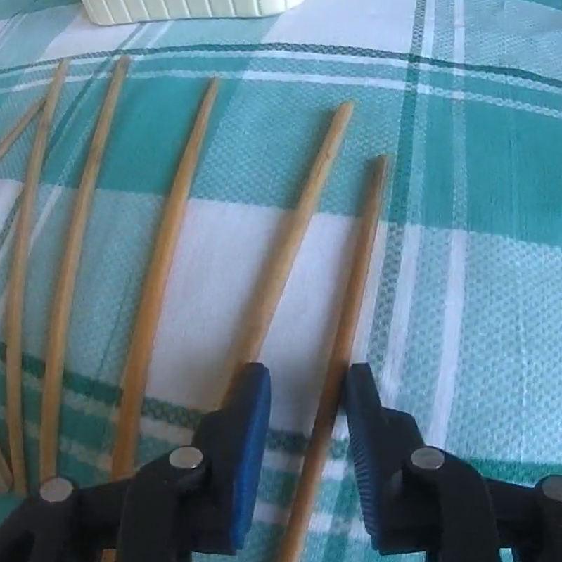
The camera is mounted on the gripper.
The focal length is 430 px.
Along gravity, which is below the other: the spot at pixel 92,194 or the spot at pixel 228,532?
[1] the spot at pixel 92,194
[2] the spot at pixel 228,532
1
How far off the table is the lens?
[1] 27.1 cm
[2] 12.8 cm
2
